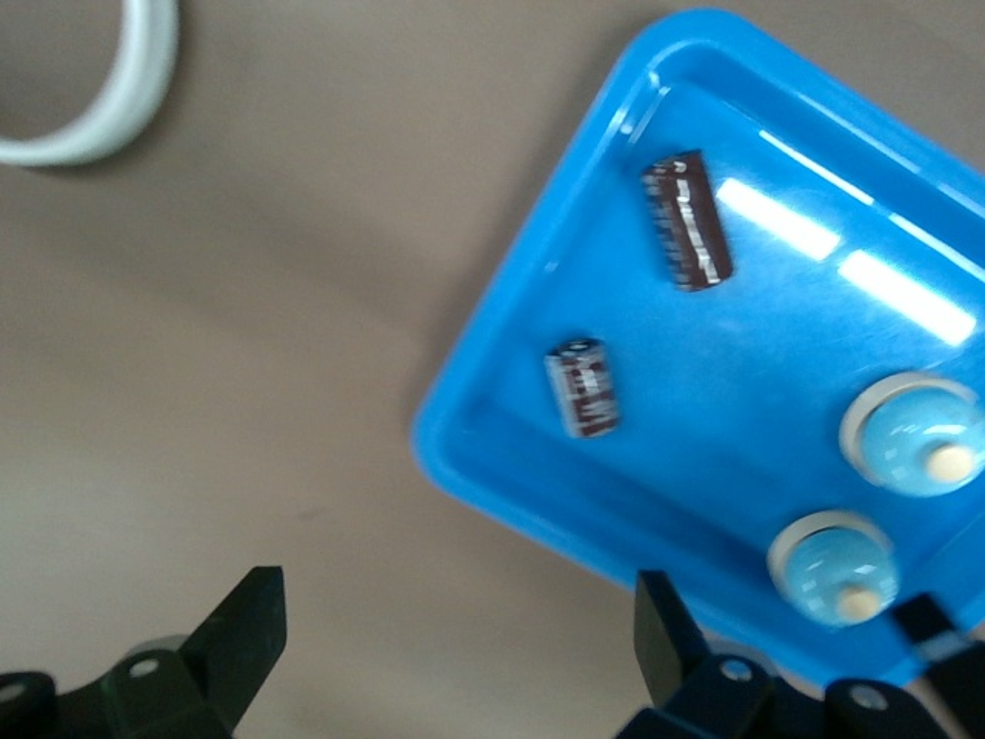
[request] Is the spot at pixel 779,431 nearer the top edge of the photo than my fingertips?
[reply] yep
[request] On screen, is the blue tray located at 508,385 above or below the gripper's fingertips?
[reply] above
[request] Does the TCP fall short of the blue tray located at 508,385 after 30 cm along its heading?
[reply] nope
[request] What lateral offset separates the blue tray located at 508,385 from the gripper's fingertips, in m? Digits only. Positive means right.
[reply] 0.016
